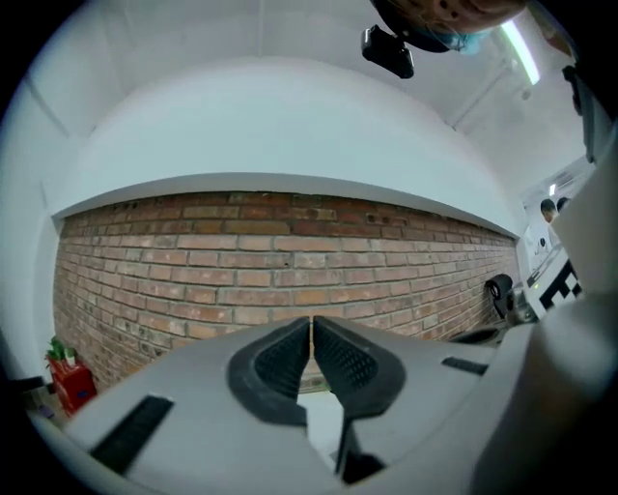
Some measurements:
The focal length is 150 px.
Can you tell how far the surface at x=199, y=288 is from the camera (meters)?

Estimated at 0.391 m.

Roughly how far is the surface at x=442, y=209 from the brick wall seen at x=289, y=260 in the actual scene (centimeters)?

I get 74.8 cm.

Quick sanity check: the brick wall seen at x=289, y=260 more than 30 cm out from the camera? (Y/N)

Y.

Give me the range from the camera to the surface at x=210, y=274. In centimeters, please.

About 41.0 cm.

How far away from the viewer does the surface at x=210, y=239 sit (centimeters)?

Somewhere near 43.8 cm.

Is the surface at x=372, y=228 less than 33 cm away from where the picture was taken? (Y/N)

N.

